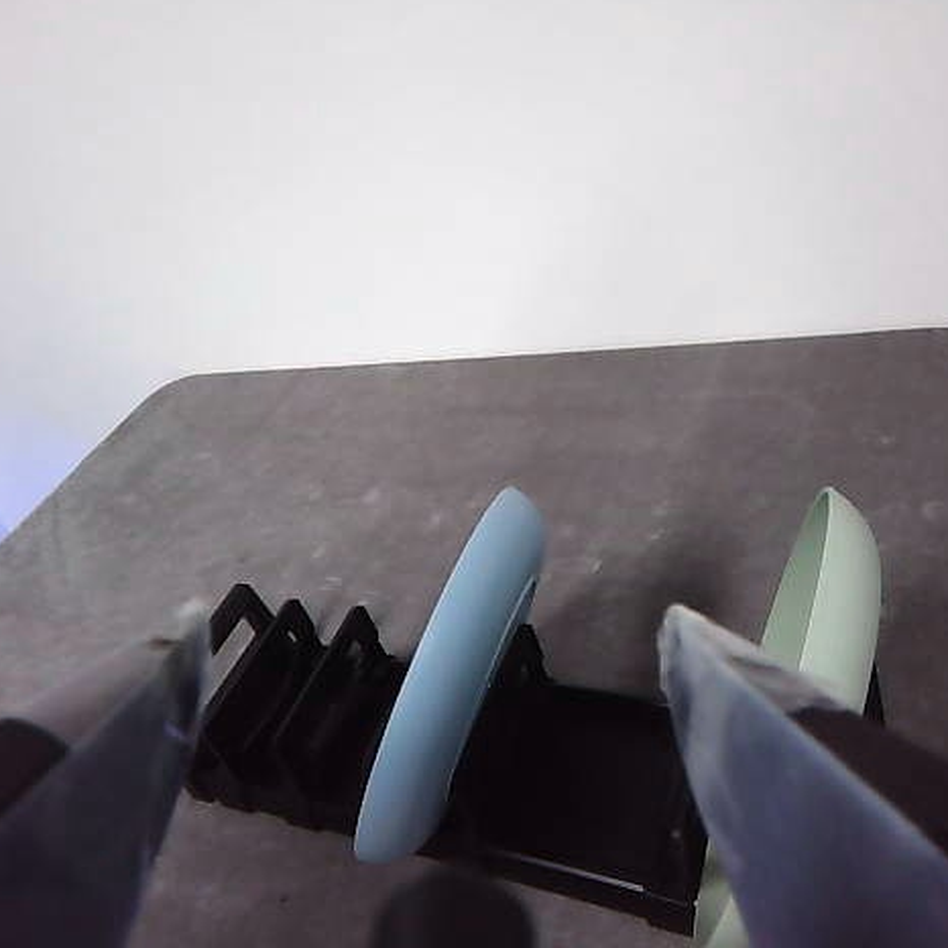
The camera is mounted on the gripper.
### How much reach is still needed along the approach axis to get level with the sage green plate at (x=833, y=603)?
I'd say 16.1 cm.

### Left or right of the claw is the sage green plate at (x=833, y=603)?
Pretty sure it's right.

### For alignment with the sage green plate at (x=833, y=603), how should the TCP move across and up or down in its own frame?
Move the gripper 13.6 cm to the right and 8.9 cm down.

